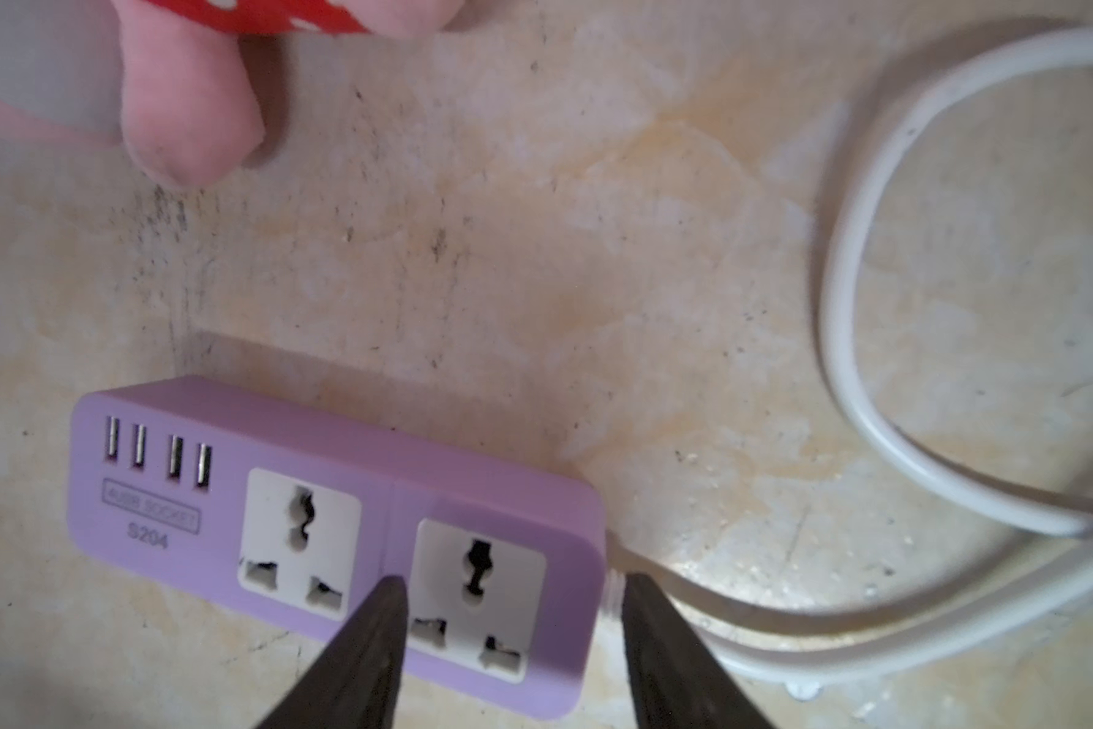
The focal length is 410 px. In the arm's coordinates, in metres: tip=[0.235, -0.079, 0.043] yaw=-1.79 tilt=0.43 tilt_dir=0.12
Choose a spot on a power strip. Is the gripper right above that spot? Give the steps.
Power strip: pixel (262, 501)
Going straight down, the gripper lands at: (515, 584)
Gap right in the image ~ -0.069 m
Gap up in the image ~ 0.015 m
Image right, in the arm's axes = (cos(yaw), sin(yaw)) = (cos(-1.79), sin(-1.79)) = (-0.217, -0.976)
Image up, in the arm's axes = (-sin(yaw), cos(yaw)) = (0.976, -0.217)
Move = gap right * image right + gap up * image up = -0.069 * (-0.217, -0.976) + 0.015 * (0.976, -0.217) = (0.030, 0.064) m
New position = tip + move = (0.235, -0.079) + (0.030, 0.064) = (0.265, -0.015) m
Length of the move = sqrt(0.030**2 + 0.064**2) = 0.071 m
Lined up (within 0.02 m)? 0.071 >= 0.02, so no
